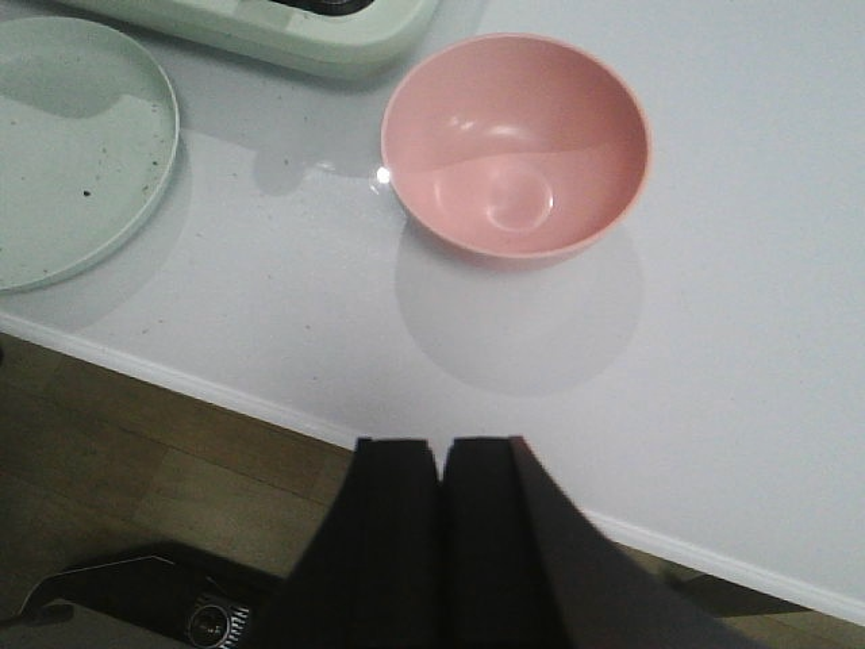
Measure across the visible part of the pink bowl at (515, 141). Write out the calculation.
Actual size ≈ 13.5 cm
Opposite edges: (381, 146), (648, 146)
Size in the image = 648 - 381 = 267 px
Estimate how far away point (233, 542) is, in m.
1.064
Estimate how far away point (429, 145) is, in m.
0.372
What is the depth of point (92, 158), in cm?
39.0
